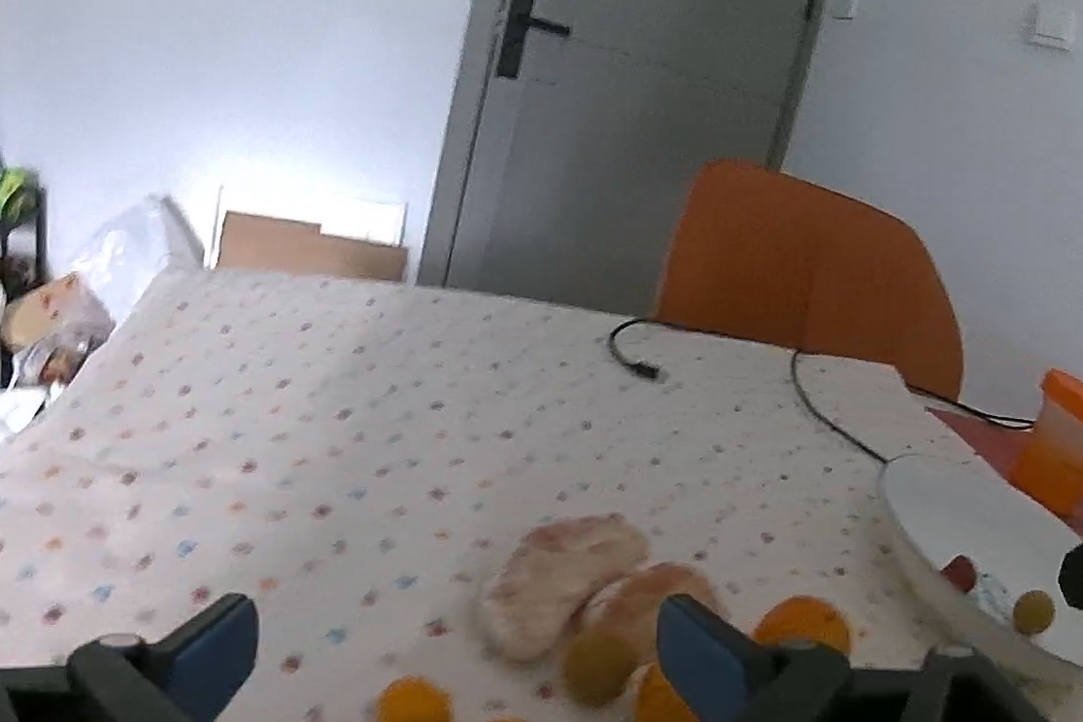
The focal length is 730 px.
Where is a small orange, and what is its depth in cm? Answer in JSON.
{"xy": [412, 706], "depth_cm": 20.8}
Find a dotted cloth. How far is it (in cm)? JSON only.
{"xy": [336, 452], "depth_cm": 35.5}
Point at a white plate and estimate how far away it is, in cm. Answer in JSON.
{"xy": [946, 509], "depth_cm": 39.6}
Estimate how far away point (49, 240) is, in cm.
162.1
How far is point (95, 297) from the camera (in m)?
1.50
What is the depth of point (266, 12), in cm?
144.0
